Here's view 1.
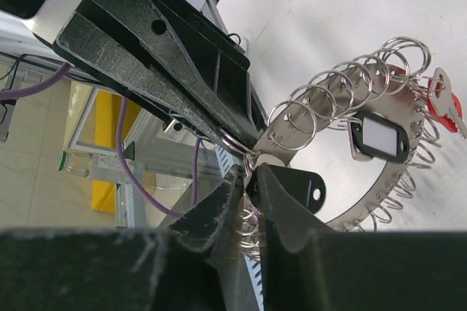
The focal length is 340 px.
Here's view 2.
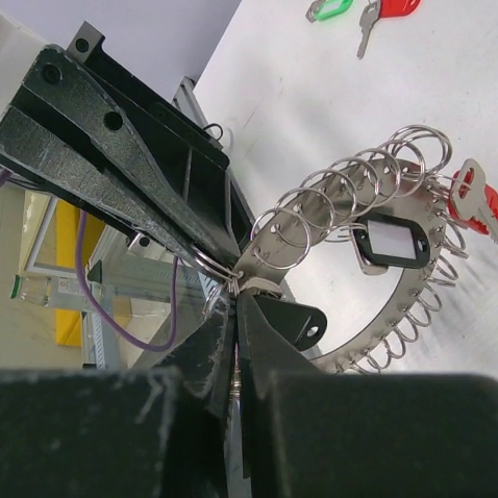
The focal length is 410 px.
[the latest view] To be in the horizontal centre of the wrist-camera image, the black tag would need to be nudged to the left.
